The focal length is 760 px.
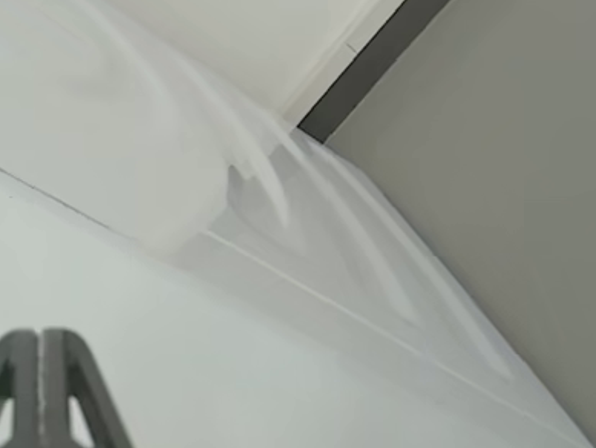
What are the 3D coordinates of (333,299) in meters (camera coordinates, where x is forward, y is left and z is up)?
(0.443, -0.018, -0.041)

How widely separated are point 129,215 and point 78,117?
0.096 metres

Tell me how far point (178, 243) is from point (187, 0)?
1.971 feet

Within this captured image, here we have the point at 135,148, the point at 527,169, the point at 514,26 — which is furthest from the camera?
the point at 514,26

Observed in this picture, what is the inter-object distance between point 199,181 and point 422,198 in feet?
1.456

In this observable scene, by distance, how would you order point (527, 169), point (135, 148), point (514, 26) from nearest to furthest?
1. point (135, 148)
2. point (527, 169)
3. point (514, 26)

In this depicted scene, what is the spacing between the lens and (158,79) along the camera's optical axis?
62.6 centimetres

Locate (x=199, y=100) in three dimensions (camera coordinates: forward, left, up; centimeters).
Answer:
(66.2, 8.2, 10.5)

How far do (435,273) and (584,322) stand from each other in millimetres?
124

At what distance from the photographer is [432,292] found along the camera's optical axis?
668 millimetres

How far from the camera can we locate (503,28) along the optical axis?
2.936ft

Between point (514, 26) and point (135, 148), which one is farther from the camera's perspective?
point (514, 26)

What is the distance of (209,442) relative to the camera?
38.1 centimetres

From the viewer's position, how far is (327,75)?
3.230 feet

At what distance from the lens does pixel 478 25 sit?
3.041 ft

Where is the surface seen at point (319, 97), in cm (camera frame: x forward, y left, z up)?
(99.6, -2.0, 15.2)

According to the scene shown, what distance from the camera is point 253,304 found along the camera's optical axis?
350 mm

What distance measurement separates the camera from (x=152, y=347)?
13.30 inches

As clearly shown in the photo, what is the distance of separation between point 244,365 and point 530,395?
0.288m

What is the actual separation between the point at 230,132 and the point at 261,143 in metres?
0.067

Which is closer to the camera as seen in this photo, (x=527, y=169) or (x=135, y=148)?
(x=135, y=148)

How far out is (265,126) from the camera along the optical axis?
786 mm

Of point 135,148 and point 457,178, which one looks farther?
point 457,178
